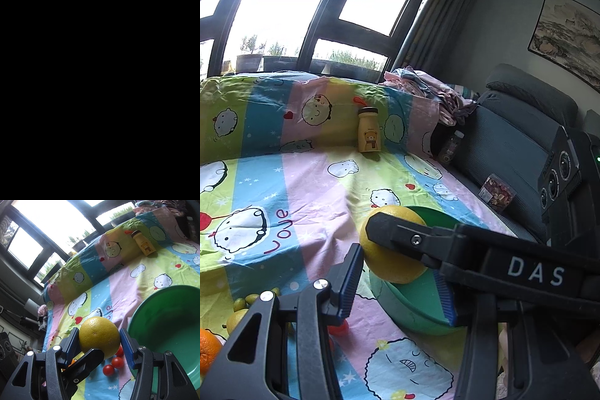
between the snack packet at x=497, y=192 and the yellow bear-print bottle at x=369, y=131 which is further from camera The snack packet
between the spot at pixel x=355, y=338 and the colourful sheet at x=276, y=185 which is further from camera The colourful sheet at x=276, y=185
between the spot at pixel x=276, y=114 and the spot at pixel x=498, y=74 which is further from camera The spot at pixel x=498, y=74
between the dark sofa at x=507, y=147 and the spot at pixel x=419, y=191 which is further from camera The dark sofa at x=507, y=147
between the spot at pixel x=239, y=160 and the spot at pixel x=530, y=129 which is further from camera The spot at pixel x=530, y=129
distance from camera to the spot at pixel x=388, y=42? 39.6 inches
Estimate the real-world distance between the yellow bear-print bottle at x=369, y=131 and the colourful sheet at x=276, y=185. 12.1 inches
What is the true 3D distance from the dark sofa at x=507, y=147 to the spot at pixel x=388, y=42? 43.3 inches
